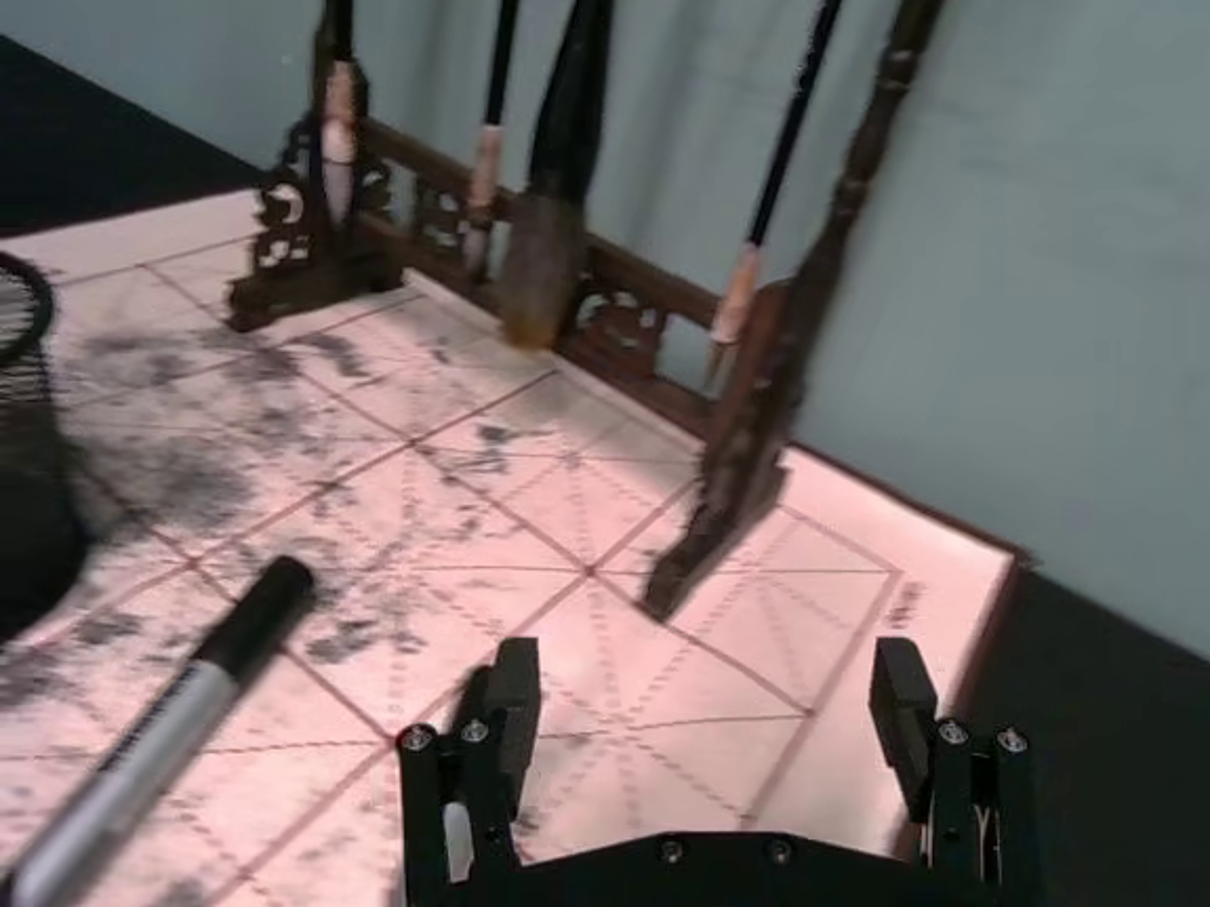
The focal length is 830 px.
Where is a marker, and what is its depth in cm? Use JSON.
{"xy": [68, 855], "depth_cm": 19.5}
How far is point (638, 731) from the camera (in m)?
0.274
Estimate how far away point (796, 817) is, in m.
0.261
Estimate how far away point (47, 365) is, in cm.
23.5
